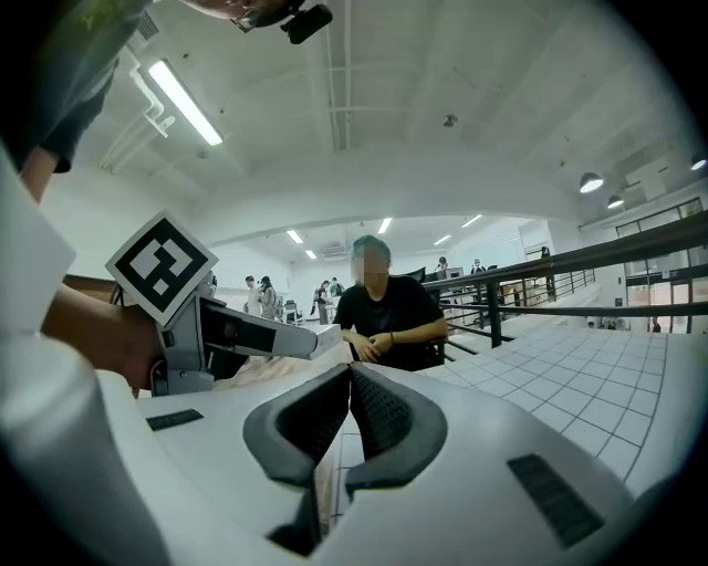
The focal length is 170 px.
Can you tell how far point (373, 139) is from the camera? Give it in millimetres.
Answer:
Approximately 2360 mm
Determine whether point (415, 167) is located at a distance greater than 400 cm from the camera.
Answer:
No
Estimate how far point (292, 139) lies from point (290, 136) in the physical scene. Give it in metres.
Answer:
Approximately 0.071 m
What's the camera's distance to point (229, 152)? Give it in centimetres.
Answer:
Approximately 175.5 cm
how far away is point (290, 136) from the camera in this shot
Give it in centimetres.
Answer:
Approximately 198.4 cm
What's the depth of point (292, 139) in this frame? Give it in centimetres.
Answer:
Approximately 205.3 cm
